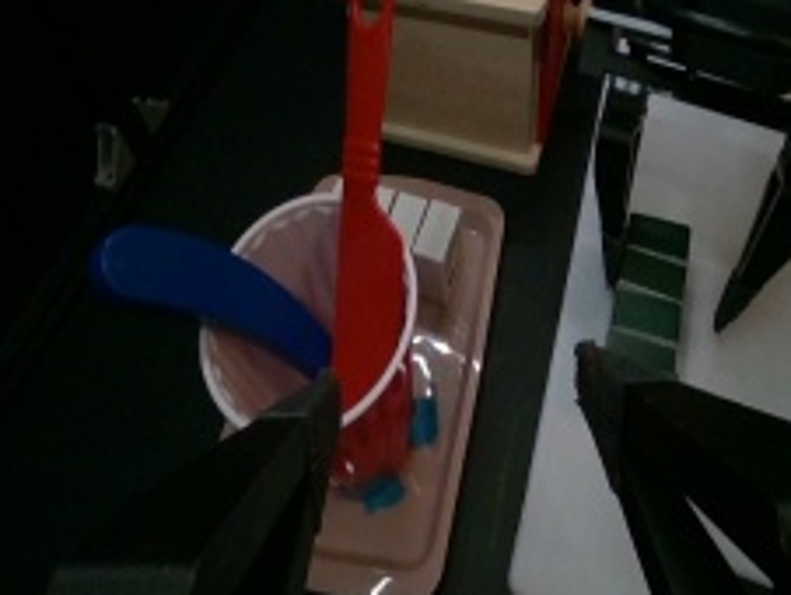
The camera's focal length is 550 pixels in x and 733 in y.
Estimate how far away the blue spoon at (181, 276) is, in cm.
24.7
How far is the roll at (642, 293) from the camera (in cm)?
30.6
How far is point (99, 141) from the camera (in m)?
0.42
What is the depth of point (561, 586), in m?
0.29
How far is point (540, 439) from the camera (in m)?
0.33
